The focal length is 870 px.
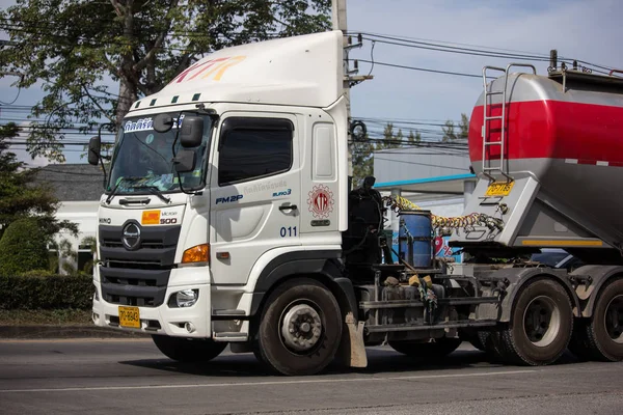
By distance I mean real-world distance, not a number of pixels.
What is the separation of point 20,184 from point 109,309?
1949 centimetres

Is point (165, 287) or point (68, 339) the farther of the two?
point (68, 339)

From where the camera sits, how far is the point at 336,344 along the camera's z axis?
985 cm

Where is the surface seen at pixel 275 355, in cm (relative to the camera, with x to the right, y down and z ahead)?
(-39, 160, 944)

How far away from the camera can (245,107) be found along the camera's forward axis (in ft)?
31.5

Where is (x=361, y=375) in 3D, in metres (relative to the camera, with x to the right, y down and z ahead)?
(0.59, 1.95, 10.16)

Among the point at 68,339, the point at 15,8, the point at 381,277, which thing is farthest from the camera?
the point at 15,8

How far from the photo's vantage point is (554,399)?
27.4 feet

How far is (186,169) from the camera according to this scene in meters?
8.99

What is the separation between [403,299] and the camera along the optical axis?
1042cm

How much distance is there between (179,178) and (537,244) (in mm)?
5293

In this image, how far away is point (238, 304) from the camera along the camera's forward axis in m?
9.33

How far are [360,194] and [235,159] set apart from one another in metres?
2.00

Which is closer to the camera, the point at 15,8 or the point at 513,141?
the point at 513,141

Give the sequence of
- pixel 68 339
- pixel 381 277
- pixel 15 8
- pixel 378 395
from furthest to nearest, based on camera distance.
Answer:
pixel 15 8
pixel 68 339
pixel 381 277
pixel 378 395

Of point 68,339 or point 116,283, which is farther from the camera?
point 68,339

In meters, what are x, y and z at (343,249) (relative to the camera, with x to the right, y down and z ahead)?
(0.38, 0.50, 10.47)

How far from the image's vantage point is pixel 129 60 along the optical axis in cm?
2017

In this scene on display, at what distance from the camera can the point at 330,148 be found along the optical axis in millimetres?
10094

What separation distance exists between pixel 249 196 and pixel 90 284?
919cm

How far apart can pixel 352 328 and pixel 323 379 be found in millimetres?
785

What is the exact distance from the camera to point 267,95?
9.82 metres

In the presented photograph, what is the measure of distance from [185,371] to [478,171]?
5.08 meters
